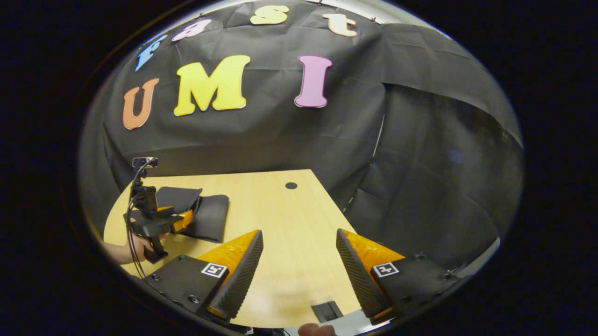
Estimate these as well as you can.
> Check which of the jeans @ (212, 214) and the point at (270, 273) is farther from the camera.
The jeans @ (212, 214).
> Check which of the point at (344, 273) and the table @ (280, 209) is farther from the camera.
The table @ (280, 209).
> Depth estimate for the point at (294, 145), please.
73.2 cm.
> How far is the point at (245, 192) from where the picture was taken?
59.5 cm.
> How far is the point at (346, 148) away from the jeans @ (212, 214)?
75.5 cm.
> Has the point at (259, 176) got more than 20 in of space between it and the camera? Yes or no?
Yes.
